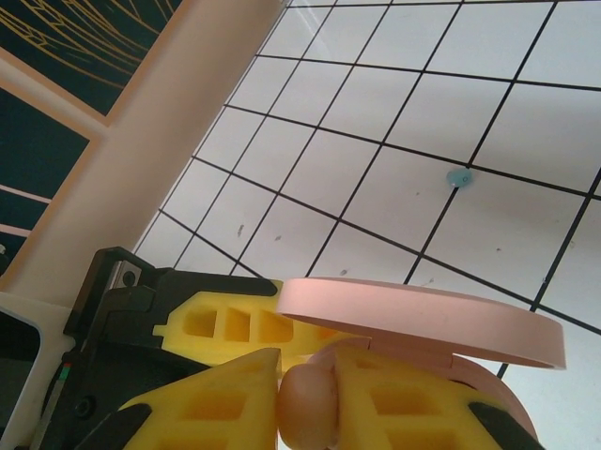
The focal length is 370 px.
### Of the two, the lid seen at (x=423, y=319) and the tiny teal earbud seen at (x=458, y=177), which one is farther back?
The tiny teal earbud.

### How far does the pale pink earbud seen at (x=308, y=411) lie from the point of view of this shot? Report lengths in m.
~0.072 meters.

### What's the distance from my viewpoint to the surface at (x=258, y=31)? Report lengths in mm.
~637 millimeters.

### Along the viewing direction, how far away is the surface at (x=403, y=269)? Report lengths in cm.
~35.3 centimeters.

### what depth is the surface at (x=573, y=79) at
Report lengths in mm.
~339 millimeters.

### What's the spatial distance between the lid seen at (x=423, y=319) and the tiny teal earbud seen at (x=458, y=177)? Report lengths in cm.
~32.5 centimeters.

